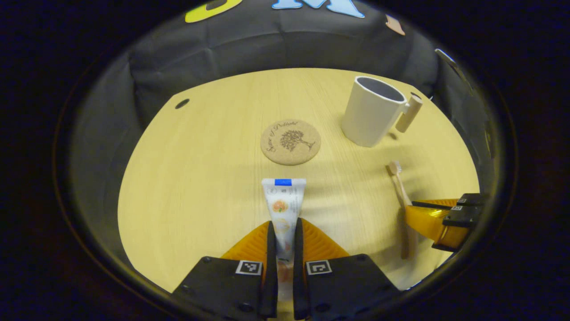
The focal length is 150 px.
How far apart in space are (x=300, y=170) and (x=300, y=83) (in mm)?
298

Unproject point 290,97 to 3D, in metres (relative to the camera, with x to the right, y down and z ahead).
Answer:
(0.013, -0.173, 0.296)

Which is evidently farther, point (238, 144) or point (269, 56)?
point (269, 56)

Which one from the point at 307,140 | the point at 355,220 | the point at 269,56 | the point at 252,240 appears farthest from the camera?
the point at 269,56

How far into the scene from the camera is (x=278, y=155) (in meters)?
0.212

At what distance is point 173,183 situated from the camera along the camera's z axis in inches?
7.72

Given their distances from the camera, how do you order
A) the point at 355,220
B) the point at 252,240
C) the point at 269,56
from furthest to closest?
the point at 269,56
the point at 355,220
the point at 252,240

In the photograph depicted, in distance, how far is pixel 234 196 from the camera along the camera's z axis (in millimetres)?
182

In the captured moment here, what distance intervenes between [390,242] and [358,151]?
0.175 meters

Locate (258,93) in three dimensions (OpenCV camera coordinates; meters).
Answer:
(-0.067, -0.198, 0.314)

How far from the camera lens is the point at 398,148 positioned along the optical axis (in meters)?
0.211

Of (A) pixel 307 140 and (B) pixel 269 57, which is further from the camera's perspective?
(B) pixel 269 57

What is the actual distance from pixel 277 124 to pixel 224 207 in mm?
180

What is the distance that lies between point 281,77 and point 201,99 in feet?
0.845

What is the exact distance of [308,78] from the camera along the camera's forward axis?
35.3 centimetres

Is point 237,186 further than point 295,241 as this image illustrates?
Yes

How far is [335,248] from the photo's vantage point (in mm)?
82

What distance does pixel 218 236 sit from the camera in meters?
0.151

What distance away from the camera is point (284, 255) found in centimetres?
9.9

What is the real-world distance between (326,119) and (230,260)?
0.903 ft

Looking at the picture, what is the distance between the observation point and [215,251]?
0.138m

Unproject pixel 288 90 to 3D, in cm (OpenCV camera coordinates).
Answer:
(0.9, -20.9, 31.5)

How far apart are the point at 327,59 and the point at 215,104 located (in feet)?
1.665
